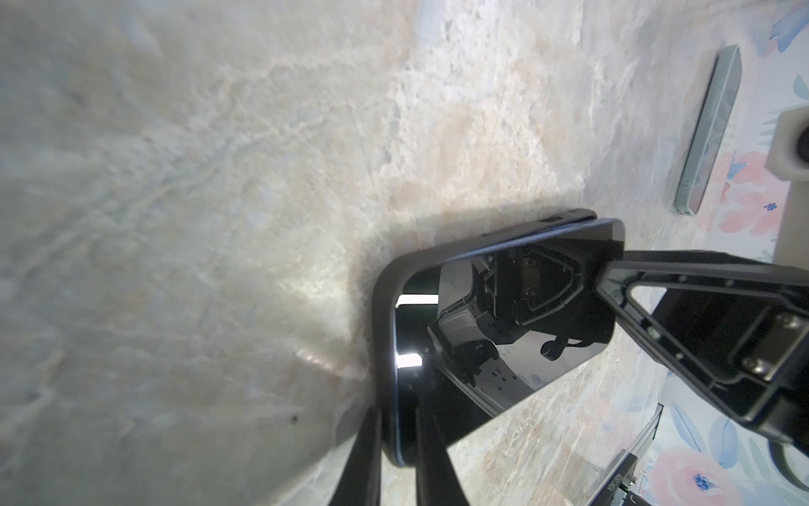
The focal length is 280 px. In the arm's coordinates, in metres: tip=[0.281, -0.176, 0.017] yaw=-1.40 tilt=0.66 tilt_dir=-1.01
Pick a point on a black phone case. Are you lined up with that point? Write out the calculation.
Black phone case: pixel (384, 281)
Where the gripper would land if it went straight down: (394, 423)
Error right in the image ≈ 0.000 m
Error up in the image ≈ 0.046 m
Image right, in the arm's axes = (cos(yaw), sin(yaw)) = (cos(-1.40), sin(-1.40)) = (0.170, -0.985)
Image up, in the arm's axes = (-sin(yaw), cos(yaw)) = (0.985, 0.170)
Move = error right × image right + error up × image up = 0.000 × (0.170, -0.985) + 0.046 × (0.985, 0.170) = (0.045, 0.008) m
Goal = tip + move = (0.281, -0.176) + (0.045, 0.008) = (0.326, -0.168) m
Length of the move = √(0.045² + 0.008²) = 0.046 m
Lined up (within 0.02 m)? 0.046 ≥ 0.02, so no
